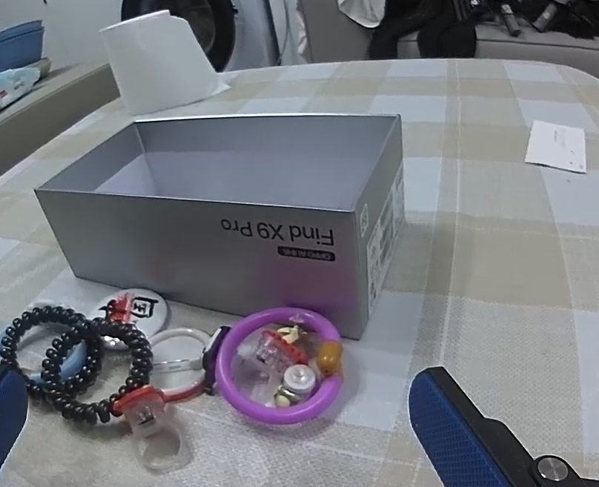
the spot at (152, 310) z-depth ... 21.8 centimetres
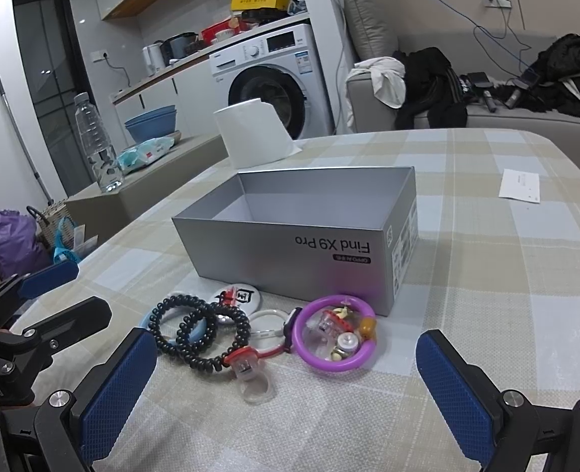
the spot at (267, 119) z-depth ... 55.6 centimetres
